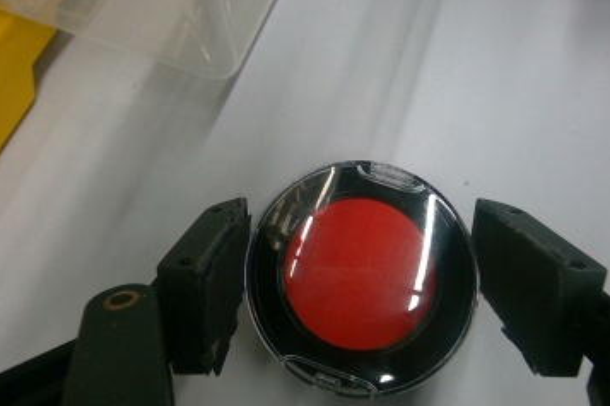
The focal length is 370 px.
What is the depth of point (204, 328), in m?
0.067
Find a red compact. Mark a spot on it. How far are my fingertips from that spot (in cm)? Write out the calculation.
Where the fingertips would meet: at (359, 226), depth ~ 11.4 cm
Red compact: at (361, 280), depth ~ 8.6 cm
Ahead = object depth - fingertip depth = 8.6 - 11.4 = -2.8 cm
Right of the fingertips ~ -0.2 cm
Down from the fingertips ~ 1.1 cm
Straight-line distance = sqrt(ahead**2 + right**2 + down**2) = sqrt((-2.8)**2 + (-0.2)**2 + 1.1**2) = 3.0 cm
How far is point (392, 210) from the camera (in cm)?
9.0
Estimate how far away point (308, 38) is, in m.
0.150
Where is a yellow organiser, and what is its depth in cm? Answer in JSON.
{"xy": [7, 40], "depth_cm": 11.8}
